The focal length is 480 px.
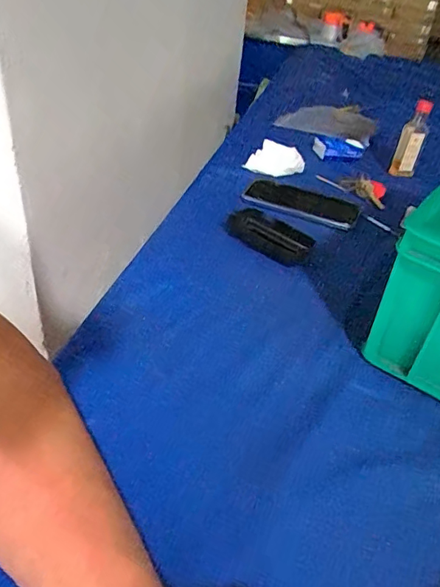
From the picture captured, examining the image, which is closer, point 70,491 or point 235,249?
point 70,491

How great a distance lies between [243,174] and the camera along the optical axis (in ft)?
2.499

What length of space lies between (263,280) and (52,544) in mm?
372

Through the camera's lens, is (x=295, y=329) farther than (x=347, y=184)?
No

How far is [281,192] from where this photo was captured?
714 millimetres

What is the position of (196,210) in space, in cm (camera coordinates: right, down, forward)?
(-3.2, -11.3, 65.8)

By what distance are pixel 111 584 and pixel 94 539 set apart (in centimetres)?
2.4

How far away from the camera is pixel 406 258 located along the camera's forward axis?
0.382 meters

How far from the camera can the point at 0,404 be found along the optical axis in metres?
0.291

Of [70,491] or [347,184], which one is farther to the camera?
[347,184]

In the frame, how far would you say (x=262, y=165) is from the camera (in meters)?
0.763

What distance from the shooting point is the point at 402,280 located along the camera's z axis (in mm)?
399

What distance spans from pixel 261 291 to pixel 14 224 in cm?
46.0

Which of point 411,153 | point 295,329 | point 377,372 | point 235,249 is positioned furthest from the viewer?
point 411,153

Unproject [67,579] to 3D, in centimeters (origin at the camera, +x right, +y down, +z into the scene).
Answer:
(-7.4, 14.0, 23.4)

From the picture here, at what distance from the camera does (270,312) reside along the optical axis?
21.15 inches

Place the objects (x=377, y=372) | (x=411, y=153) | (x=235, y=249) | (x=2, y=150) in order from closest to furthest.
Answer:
1. (x=377, y=372)
2. (x=235, y=249)
3. (x=2, y=150)
4. (x=411, y=153)

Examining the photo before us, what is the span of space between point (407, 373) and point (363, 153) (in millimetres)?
515

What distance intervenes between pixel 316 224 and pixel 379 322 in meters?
0.222

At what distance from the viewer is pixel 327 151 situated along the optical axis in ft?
2.734

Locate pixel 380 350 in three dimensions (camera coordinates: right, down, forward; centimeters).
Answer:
(14.9, 5.3, 44.5)

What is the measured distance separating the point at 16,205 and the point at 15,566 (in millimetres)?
627

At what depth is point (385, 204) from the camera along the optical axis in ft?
2.324
